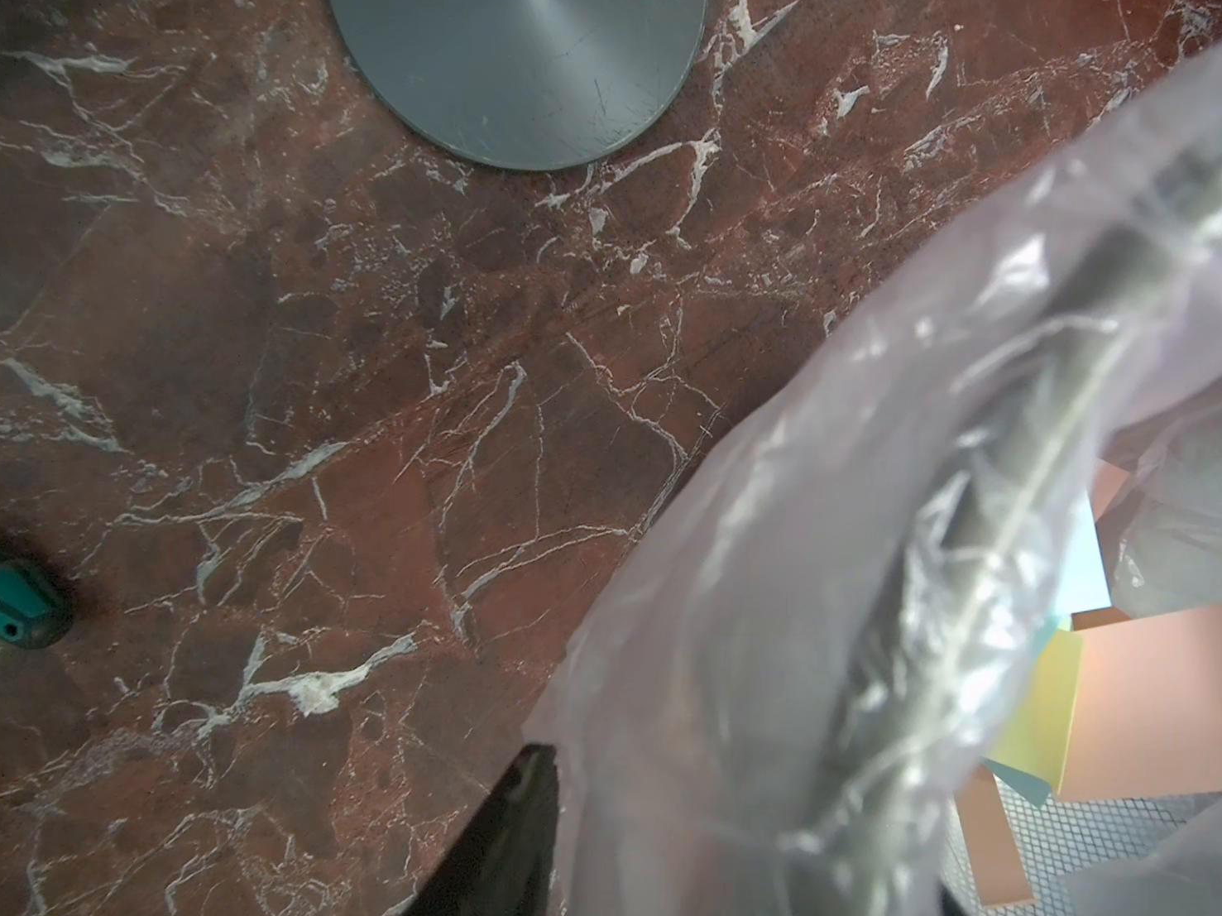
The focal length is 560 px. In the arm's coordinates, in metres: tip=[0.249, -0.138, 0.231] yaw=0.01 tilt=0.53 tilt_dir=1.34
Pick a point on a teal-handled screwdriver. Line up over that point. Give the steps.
Teal-handled screwdriver: at (26, 616)
Spot straight below the gripper: (625, 561)
Gap right in the picture ≈ -0.276 m
Gap up in the picture ≈ -0.013 m
Picture right, in the arm's axes = (cos(yaw), sin(yaw)) = (cos(0.01), sin(0.01)) = (1.000, 0.010)
Picture up, in the arm's axes = (-sin(yaw), cos(yaw)) = (-0.010, 1.000)
Move = gap right · picture right + gap up · picture up = -0.276 · (1.000, 0.010) + (-0.013) · (-0.010, 1.000) = (-0.276, -0.016) m
New position = tip + move = (0.249, -0.138) + (-0.276, -0.016) = (-0.027, -0.154) m
Length of the move = √((-0.276)² + (-0.016)²) = 0.276 m
Lined up before moving (within 0.02 m)? 0.276 ≥ 0.02, so no
